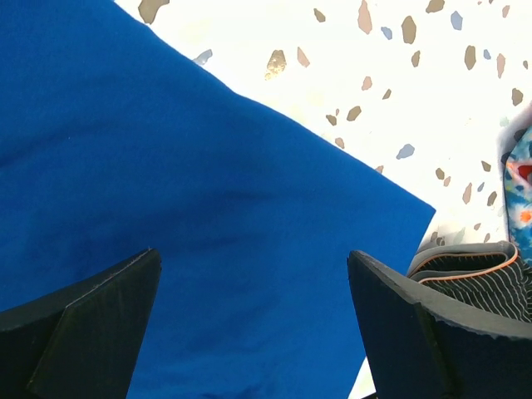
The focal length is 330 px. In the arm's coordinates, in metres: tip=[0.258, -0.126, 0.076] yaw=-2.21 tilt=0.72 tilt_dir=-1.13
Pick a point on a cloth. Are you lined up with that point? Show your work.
Cloth: pixel (131, 153)
Where the gripper would land if lowered vertically: (223, 225)
Error right in the image ~ -0.047 m
Error up in the image ~ 0.043 m
Image right, in the arm's axes = (cos(yaw), sin(yaw)) = (cos(-2.21), sin(-2.21)) = (-0.597, -0.803)
Image up, in the arm's axes = (-sin(yaw), cos(yaw)) = (0.803, -0.597)
Move = error right * image right + error up * image up = -0.047 * (-0.597, -0.803) + 0.043 * (0.803, -0.597) = (0.063, 0.012) m
New position = tip + move = (0.258, -0.126) + (0.063, 0.012) = (0.321, -0.114) m
Length of the move = sqrt(0.063**2 + 0.012**2) = 0.064 m
Lined up (within 0.02 m)? 0.064 >= 0.02, so no
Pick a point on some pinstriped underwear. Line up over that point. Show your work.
Pinstriped underwear: pixel (486, 276)
Where the gripper would land if lowered vertically: (223, 225)
Error right in the image ~ 0.215 m
Error up in the image ~ -0.061 m
Image right, in the arm's axes = (cos(yaw), sin(yaw)) = (cos(-2.21), sin(-2.21)) = (-0.597, -0.803)
Image up, in the arm's axes = (-sin(yaw), cos(yaw)) = (0.803, -0.597)
Move = error right * image right + error up * image up = 0.215 * (-0.597, -0.803) + (-0.061) * (0.803, -0.597) = (-0.177, -0.136) m
New position = tip + move = (0.258, -0.126) + (-0.177, -0.136) = (0.081, -0.262) m
Length of the move = sqrt((-0.177)**2 + (-0.136)**2) = 0.223 m
Lined up already (within 0.02 m)? 0.223 >= 0.02, so no
